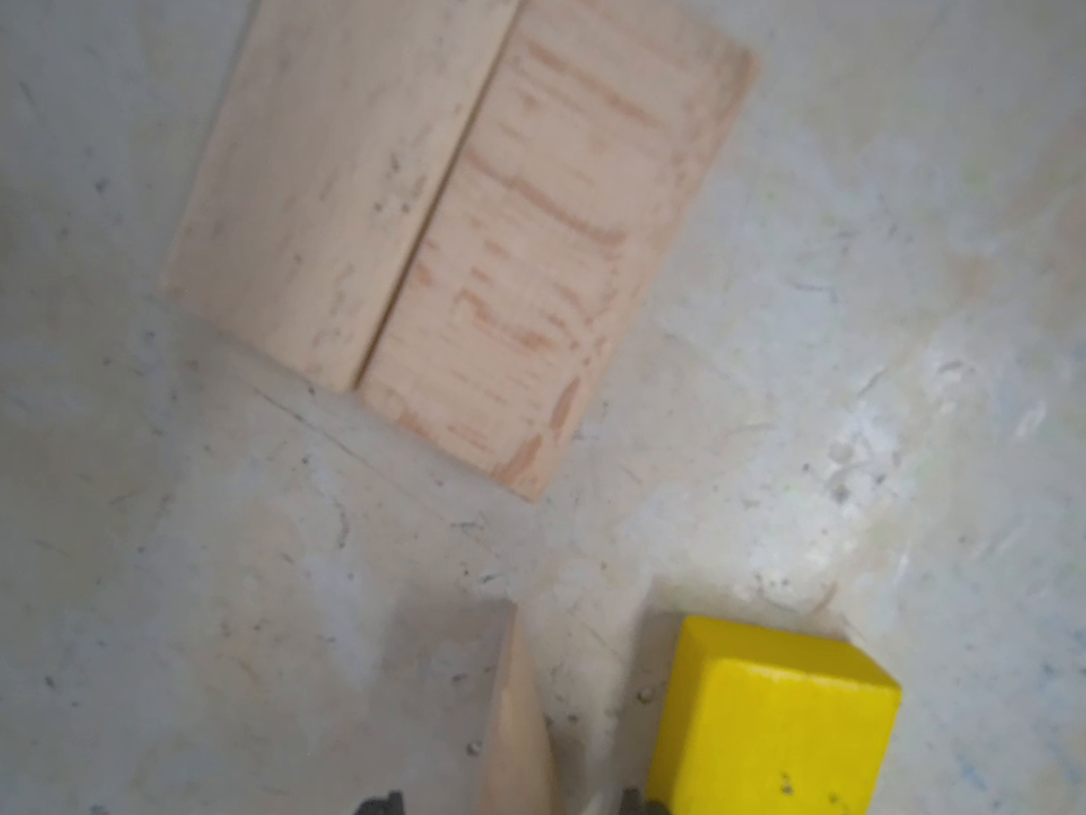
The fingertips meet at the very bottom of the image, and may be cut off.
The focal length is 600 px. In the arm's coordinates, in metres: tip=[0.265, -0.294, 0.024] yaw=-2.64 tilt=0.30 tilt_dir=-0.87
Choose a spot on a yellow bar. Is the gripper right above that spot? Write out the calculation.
Yellow bar: at (777, 763)
Going straight down, the gripper lands at: (487, 765)
Gap right in the picture ≈ 0.041 m
Gap up in the picture ≈ 0.013 m
Picture right, in the arm's axes = (cos(yaw), sin(yaw)) = (cos(-2.64), sin(-2.64)) = (-0.877, -0.481)
Picture up, in the arm's axes = (-sin(yaw), cos(yaw)) = (0.481, -0.877)
Move = gap right * picture right + gap up * picture up = 0.041 * (-0.877, -0.481) + 0.013 * (0.481, -0.877) = (-0.030, -0.031) m
Goal = tip + move = (0.265, -0.294) + (-0.030, -0.031) = (0.235, -0.325) m
Length of the move = sqrt((-0.030)^2 + (-0.031)^2) = 0.043 m
Lined up (within 0.02 m)? 0.043 >= 0.02, so no
